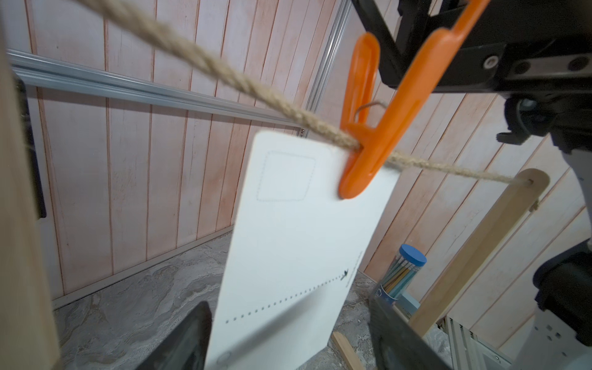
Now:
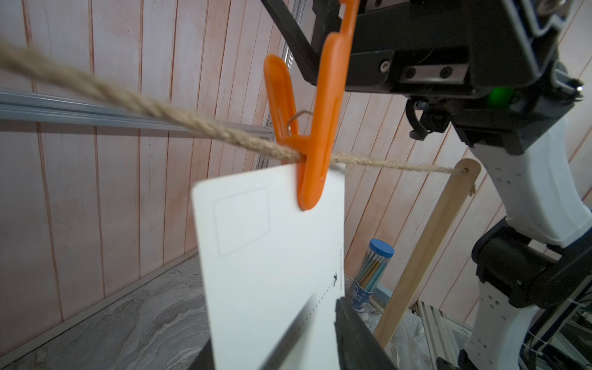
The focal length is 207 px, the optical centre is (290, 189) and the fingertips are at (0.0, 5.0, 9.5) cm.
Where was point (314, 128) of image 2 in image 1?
[383, 122]
